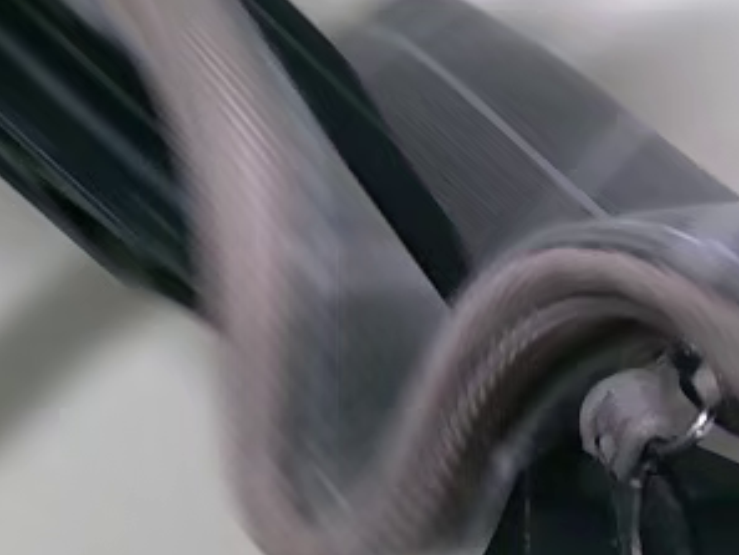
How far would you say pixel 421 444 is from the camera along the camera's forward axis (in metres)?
0.081

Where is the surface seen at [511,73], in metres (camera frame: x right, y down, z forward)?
(0.027, -0.038, 0.183)

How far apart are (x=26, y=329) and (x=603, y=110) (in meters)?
0.106

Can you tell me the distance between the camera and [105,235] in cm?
11.1

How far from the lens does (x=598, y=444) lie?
0.241ft

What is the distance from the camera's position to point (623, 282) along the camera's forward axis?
2.86 inches

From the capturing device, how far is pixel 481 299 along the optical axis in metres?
0.076

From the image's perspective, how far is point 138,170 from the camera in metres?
0.105

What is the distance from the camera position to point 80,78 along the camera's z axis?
0.110m

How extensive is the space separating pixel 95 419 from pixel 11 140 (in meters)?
0.057

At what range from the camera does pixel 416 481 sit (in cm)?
8.2

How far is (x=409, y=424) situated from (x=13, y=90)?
0.059m

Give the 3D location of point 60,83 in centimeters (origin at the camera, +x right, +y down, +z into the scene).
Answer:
(-3.2, -2.0, 11.0)

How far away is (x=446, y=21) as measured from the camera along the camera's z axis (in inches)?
7.43

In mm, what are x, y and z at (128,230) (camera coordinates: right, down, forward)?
(-24, -5, 106)
